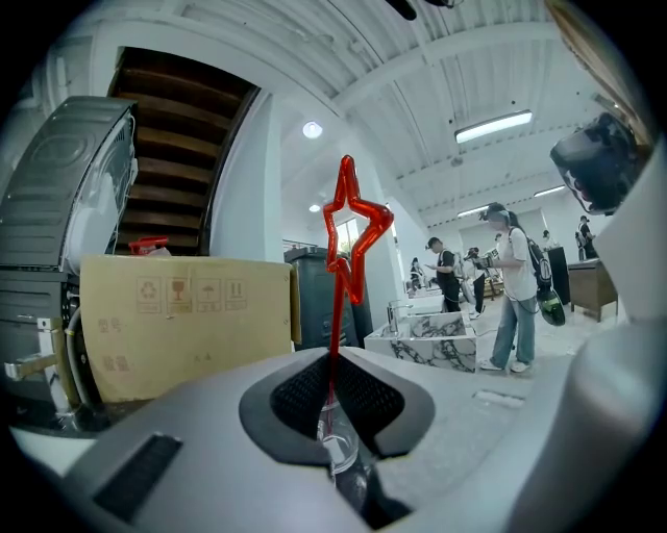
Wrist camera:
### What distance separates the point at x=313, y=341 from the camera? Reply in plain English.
From the viewpoint of this photo, the point at x=313, y=341 is 87.4 cm away.

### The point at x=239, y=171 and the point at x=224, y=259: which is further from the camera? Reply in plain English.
Looking at the point at x=239, y=171 and the point at x=224, y=259, the one further back is the point at x=239, y=171.

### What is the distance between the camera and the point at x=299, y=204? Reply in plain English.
The point at x=299, y=204 lies at roughly 634.4 cm from the camera.

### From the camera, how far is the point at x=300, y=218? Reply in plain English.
The estimated depth of the point at x=300, y=218 from the camera is 730.5 cm.

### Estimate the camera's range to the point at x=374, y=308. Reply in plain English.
The z-distance from the camera to the point at x=374, y=308 is 124.9 cm.

